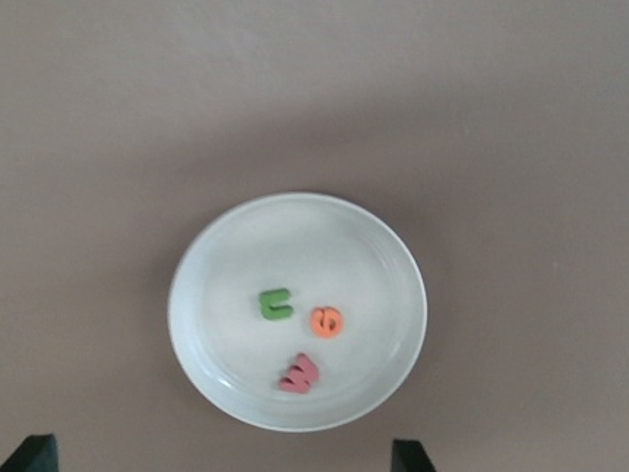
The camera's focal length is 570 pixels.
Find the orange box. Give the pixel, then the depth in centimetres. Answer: orange box not visible
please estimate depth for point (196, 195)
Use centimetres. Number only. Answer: 43.0
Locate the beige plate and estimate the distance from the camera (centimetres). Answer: (234, 257), 43.8 cm
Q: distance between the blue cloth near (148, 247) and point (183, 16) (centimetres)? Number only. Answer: no blue cloth in view
